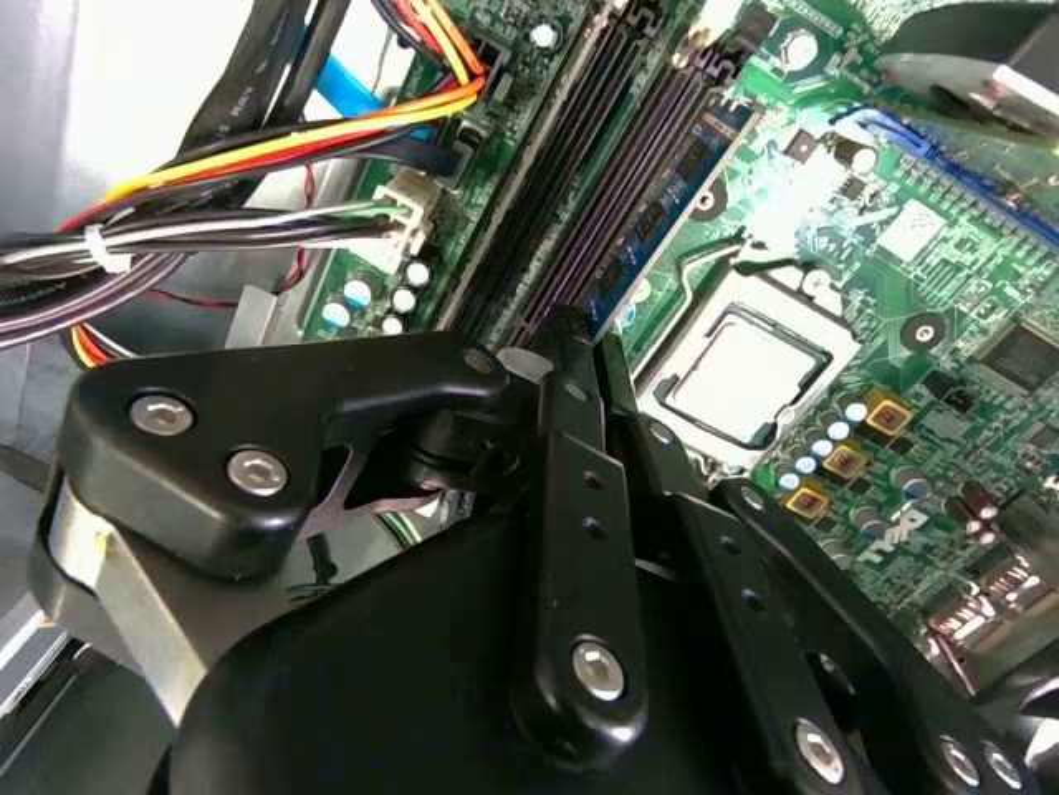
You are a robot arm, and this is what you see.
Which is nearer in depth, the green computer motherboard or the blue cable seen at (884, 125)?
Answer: blue cable
